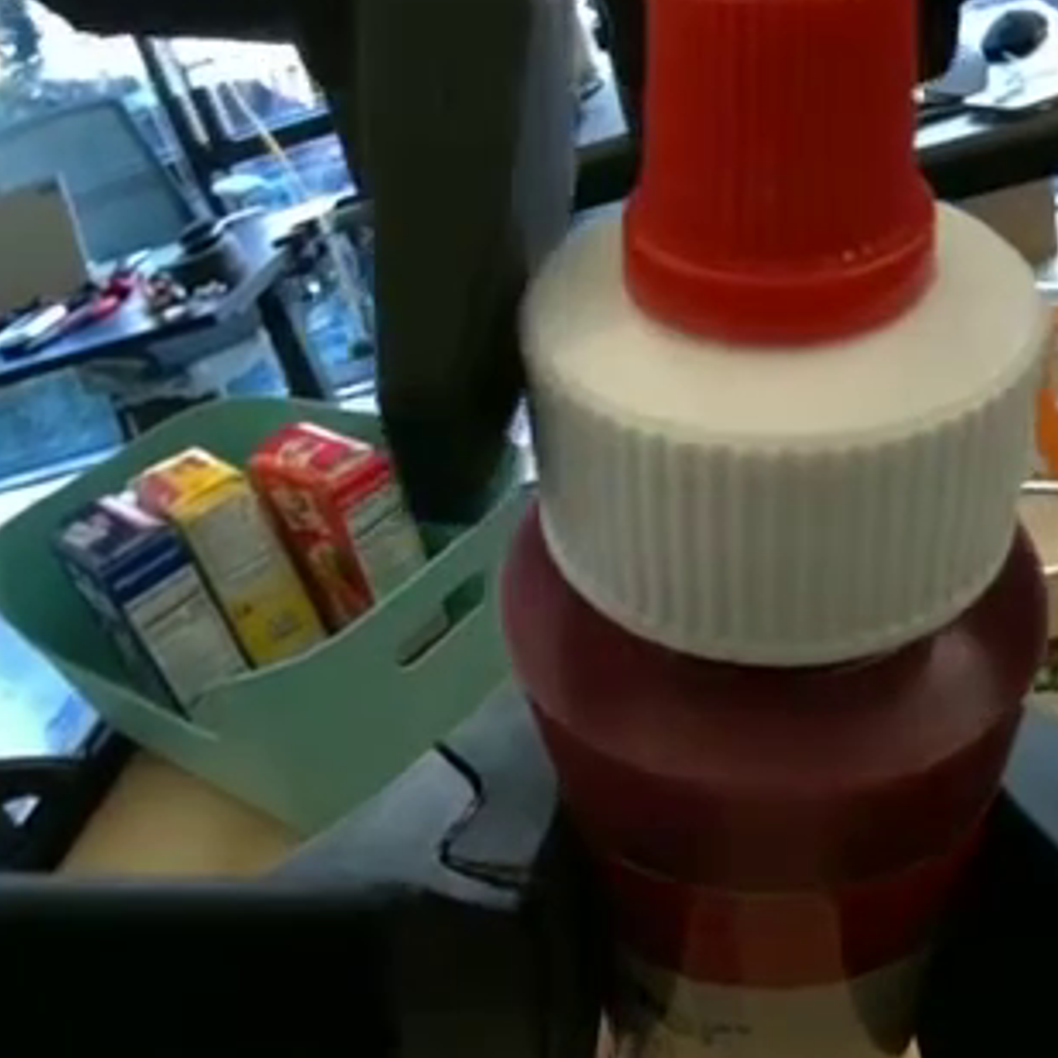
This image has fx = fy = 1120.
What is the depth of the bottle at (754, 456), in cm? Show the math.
Physical span ~ 2.5 cm
Endpoints: (541, 456), (1032, 456)
Span in the image = 1032 - 541 = 491 px
Distance from the camera = focal length * physical span / span in the image = 1120 * 2.5 / 491 = 5.7 cm
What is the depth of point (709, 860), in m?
0.063
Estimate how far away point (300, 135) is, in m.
3.204
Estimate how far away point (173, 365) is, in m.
2.978
